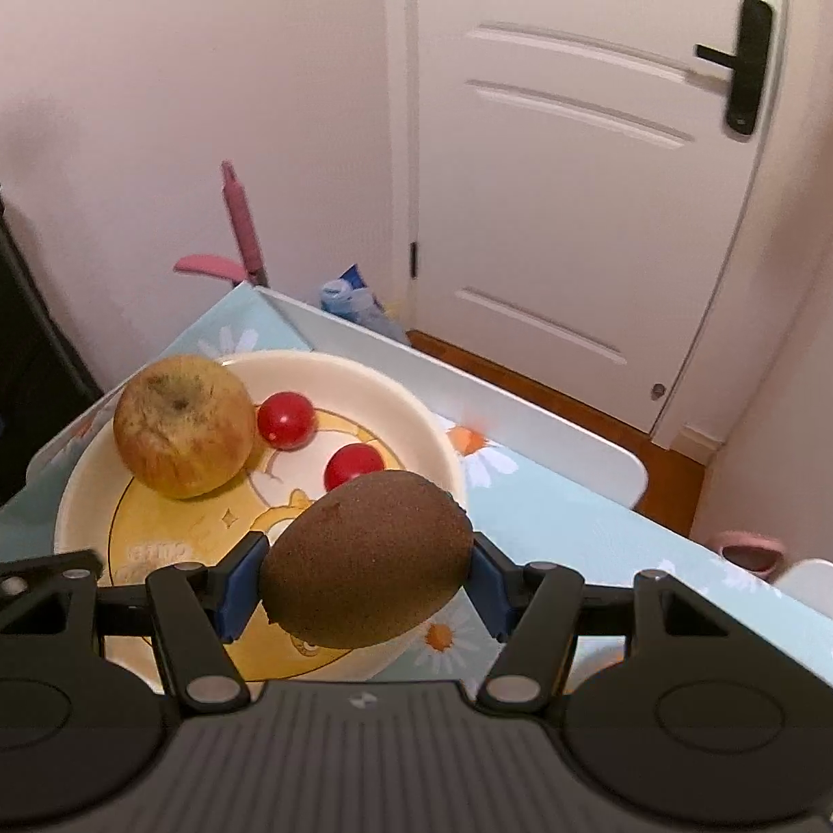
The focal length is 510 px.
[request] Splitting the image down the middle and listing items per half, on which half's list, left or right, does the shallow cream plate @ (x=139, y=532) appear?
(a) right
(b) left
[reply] b
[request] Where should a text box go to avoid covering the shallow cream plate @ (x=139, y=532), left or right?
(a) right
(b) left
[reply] a
